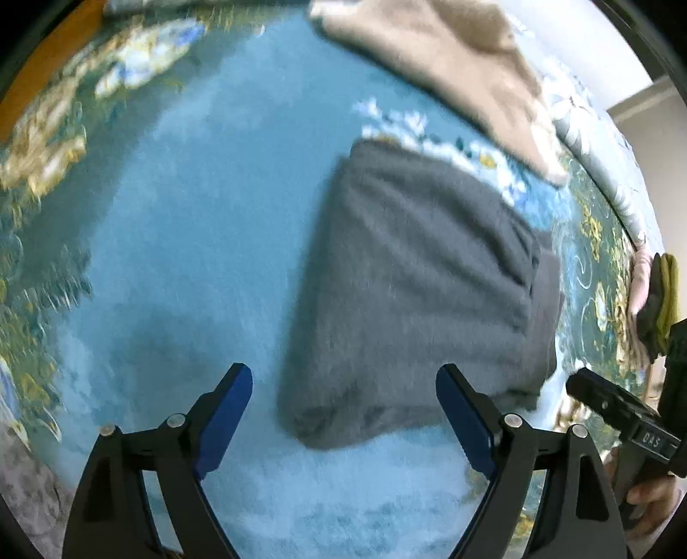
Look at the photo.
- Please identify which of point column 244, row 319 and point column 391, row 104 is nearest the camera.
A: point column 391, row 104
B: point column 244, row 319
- B
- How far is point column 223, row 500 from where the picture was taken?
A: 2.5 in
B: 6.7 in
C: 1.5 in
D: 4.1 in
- B
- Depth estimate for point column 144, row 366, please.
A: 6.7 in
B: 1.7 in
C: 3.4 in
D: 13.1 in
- A
